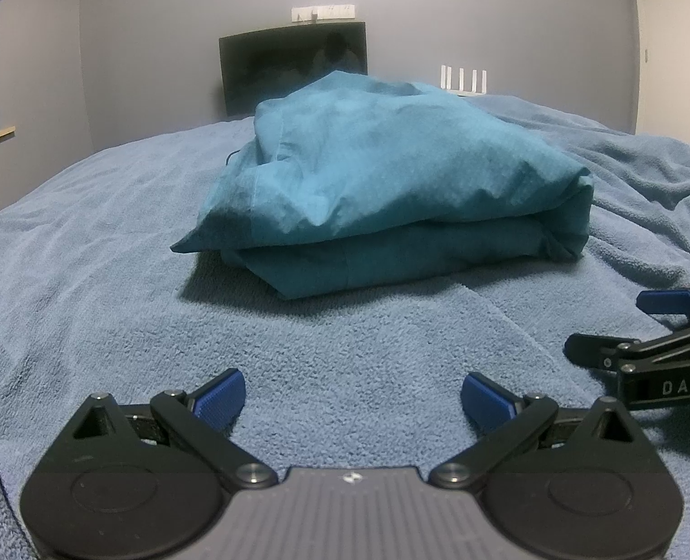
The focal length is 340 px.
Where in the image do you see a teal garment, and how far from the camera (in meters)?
(390,182), 0.180 meters

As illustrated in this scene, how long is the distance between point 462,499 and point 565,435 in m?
0.06

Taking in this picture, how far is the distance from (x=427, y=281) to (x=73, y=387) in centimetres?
23.2

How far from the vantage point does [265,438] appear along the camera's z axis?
133mm

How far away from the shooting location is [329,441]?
133 mm

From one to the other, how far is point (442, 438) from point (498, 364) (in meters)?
0.05

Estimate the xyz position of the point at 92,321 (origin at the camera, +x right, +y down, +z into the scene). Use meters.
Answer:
(-0.173, 0.026, 0.185)

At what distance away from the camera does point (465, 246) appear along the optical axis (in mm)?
204

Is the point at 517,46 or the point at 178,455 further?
the point at 517,46

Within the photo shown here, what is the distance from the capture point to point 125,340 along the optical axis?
17.7 centimetres

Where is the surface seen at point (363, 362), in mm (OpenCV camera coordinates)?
(9, 41, 166)

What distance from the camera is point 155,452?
0.06 m

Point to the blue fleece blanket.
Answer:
[95,272]

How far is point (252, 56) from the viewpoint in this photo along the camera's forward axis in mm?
1466

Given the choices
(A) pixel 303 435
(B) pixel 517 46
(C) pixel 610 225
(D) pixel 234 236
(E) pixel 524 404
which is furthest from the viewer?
(B) pixel 517 46

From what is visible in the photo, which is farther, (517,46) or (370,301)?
(517,46)

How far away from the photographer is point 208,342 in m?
0.18

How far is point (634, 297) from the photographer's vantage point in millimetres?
188

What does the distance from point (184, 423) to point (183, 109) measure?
212.7 cm
